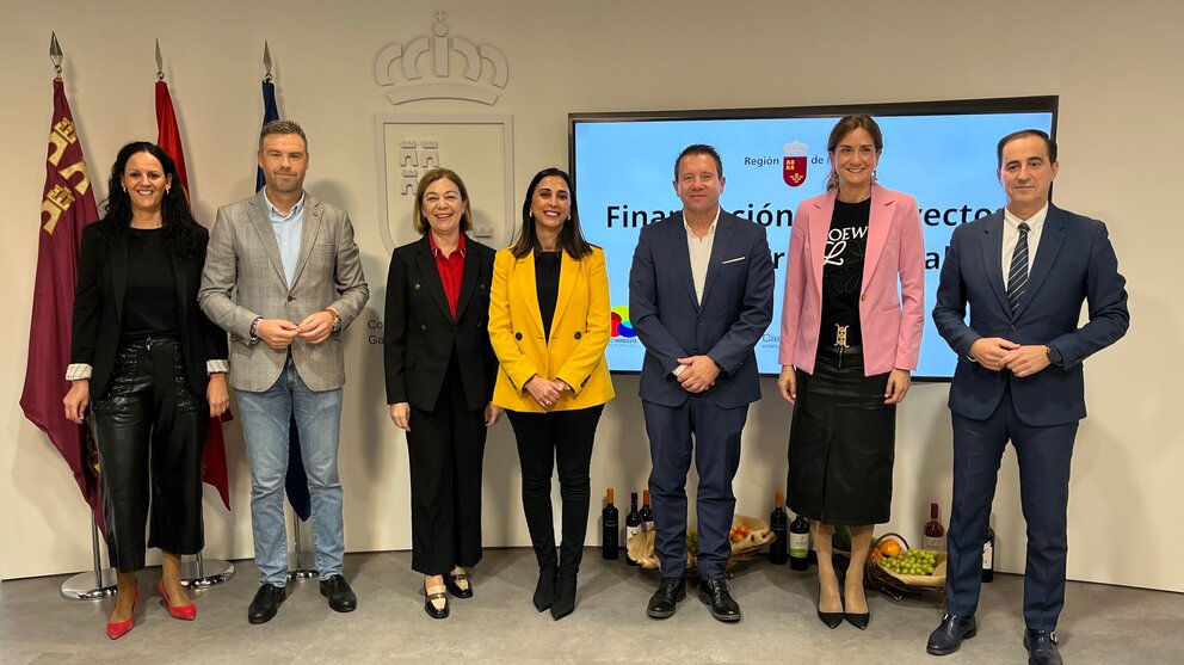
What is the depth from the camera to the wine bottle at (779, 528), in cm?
371.5
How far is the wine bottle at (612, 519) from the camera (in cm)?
375.8
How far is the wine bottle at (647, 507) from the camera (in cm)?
373.8
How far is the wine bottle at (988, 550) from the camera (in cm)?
350.7
